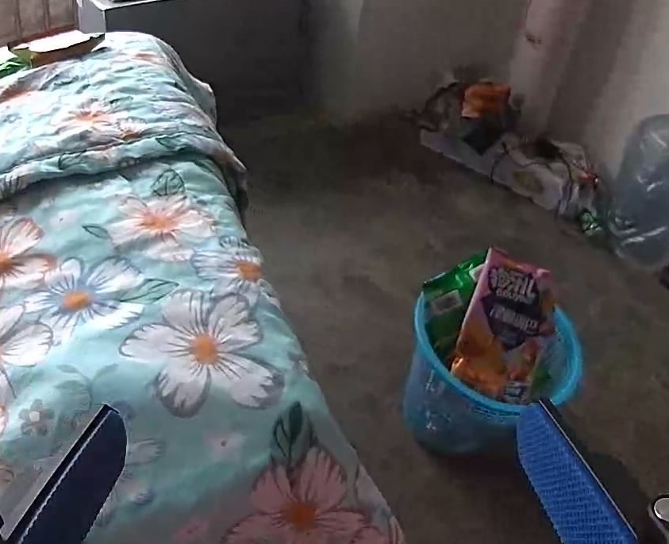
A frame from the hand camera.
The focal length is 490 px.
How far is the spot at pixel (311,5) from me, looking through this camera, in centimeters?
133.7 centimeters
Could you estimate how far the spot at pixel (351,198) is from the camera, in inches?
46.0 inches
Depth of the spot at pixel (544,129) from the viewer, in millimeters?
1409 millimeters
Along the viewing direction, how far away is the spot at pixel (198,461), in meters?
0.188 meters
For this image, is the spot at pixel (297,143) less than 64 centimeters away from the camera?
no
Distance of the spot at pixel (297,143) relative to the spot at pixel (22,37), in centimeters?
166.0 centimeters
